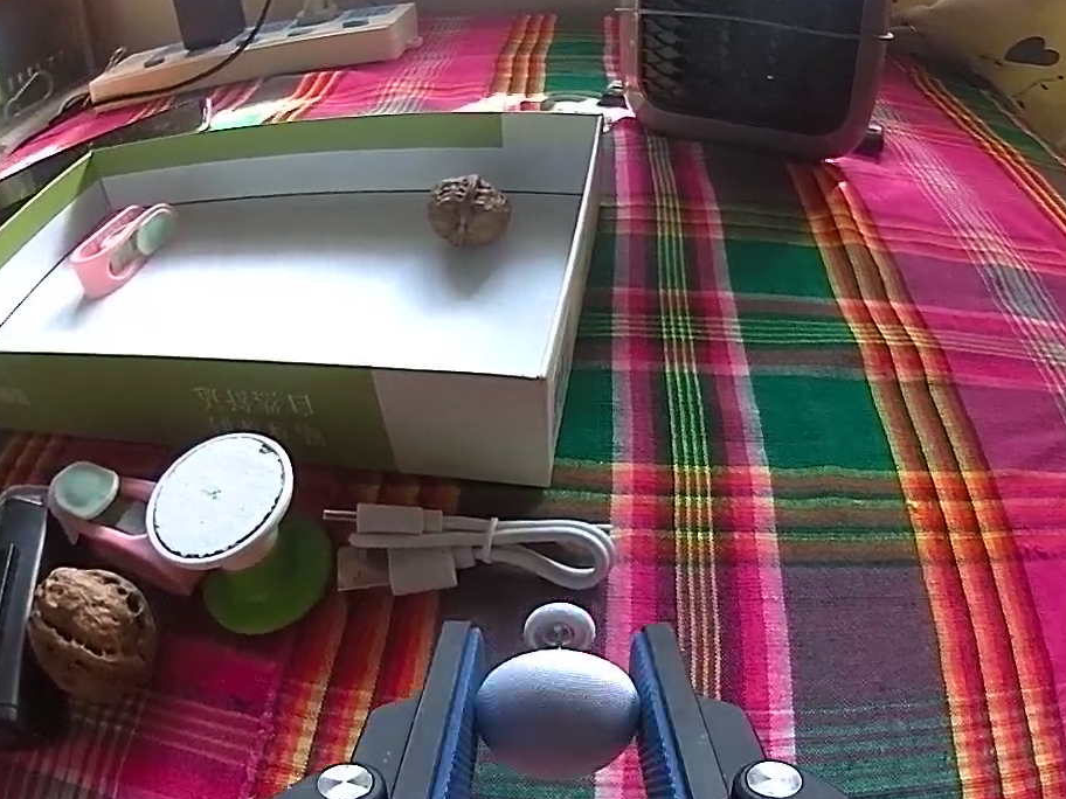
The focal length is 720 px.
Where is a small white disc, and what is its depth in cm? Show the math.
Pixel: (561, 627)
Edge pixels: (523, 625), (596, 627)
Size in the image = √((596 − 523)² + (627 − 625)²) = 73 px
Actual size ≈ 1.3 cm
Depth = focal length × actual size ÷ size in the image = 720 × 1.3 ÷ 73 = 12.8 cm
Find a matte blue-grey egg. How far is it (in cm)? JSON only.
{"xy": [555, 715], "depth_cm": 10.2}
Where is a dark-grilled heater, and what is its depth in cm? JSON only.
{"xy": [760, 12], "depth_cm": 24.4}
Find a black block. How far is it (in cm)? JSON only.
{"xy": [0, 627], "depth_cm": 12.4}
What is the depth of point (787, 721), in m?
0.13
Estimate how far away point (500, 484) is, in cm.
17.5
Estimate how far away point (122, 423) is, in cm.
17.7
